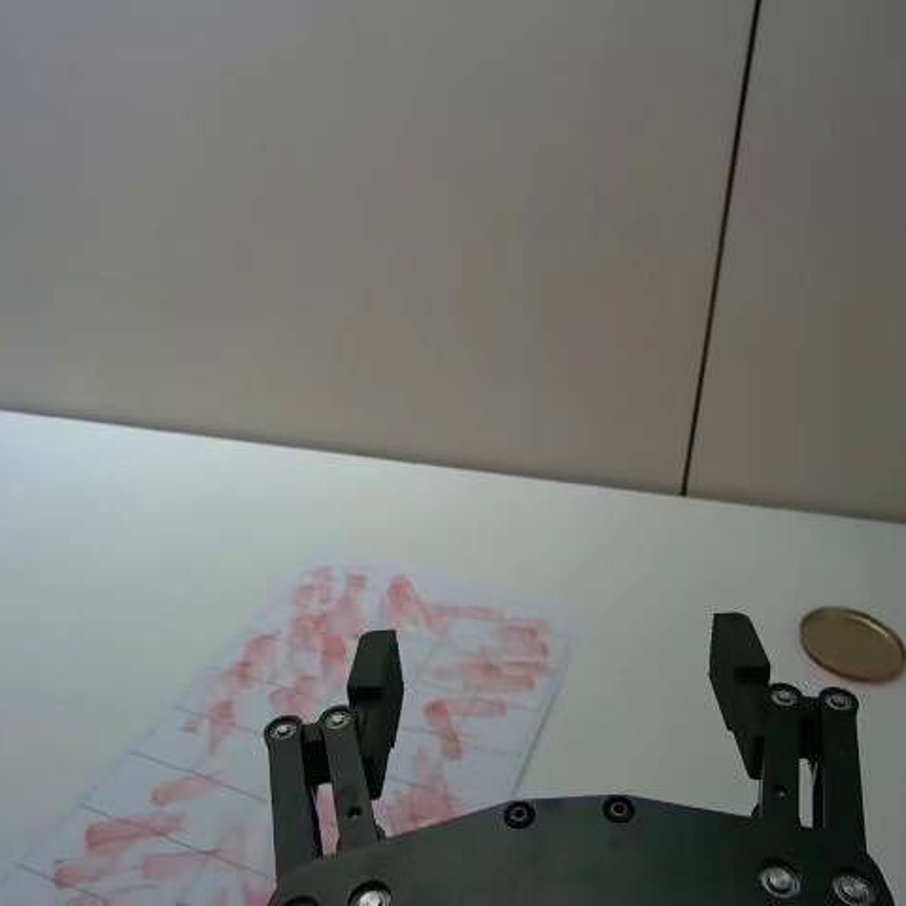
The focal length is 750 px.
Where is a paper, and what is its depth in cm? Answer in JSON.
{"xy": [174, 829], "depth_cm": 35.6}
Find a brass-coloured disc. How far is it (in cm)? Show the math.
Position in the image: (850, 642)
Edge pixels: (803, 644), (903, 644)
Size in pixels = 903 - 803 = 100 px
Physical size ~ 6.5 cm
Depth = focal length * physical size / size in pixels = 750 * 6.5 / 100 = 48.8 cm
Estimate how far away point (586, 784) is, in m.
0.391
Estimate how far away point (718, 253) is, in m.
0.536
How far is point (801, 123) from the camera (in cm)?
48.4
